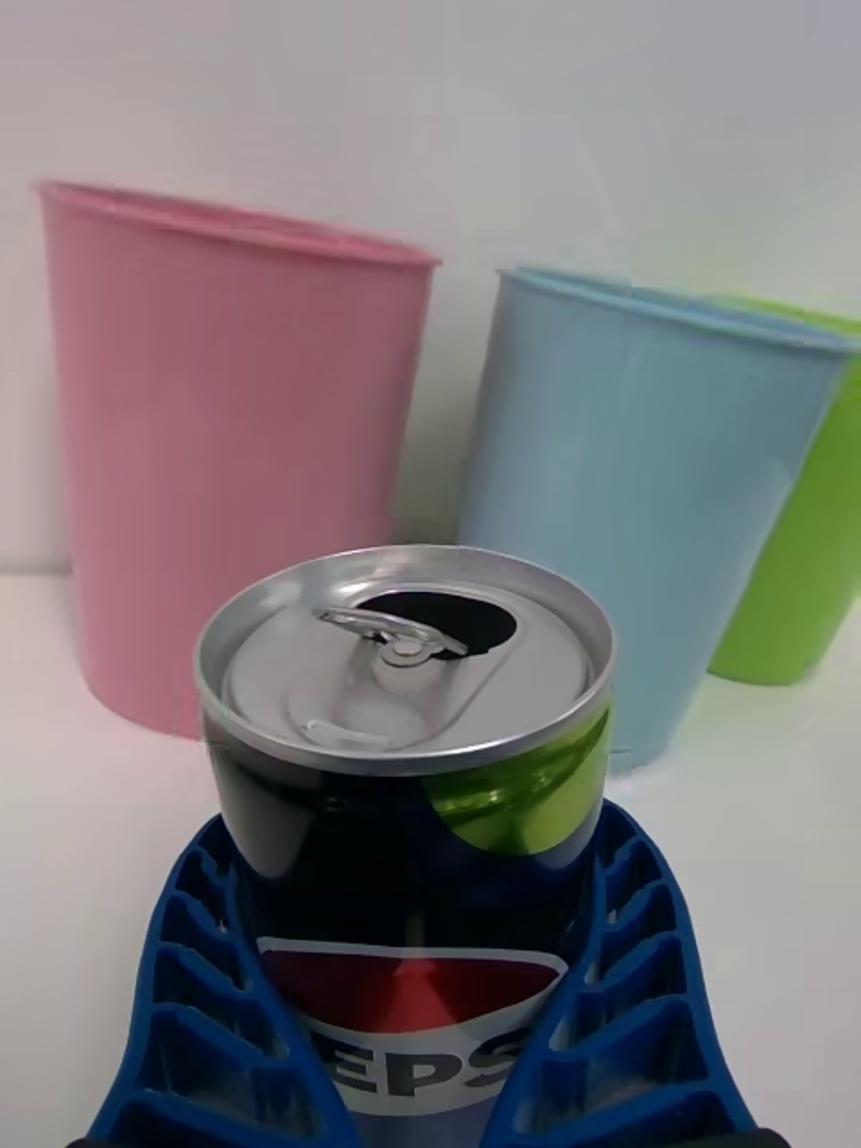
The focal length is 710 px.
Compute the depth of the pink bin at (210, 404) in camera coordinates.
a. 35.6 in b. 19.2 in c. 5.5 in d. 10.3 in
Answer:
d
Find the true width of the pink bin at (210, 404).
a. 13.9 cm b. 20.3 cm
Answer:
a
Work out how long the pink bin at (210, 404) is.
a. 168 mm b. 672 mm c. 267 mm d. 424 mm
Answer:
c
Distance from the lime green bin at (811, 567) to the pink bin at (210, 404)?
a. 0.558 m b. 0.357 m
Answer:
b
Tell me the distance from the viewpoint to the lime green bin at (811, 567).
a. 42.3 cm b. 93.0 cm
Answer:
a
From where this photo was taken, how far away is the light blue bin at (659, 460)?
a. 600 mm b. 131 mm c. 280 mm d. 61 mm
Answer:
c
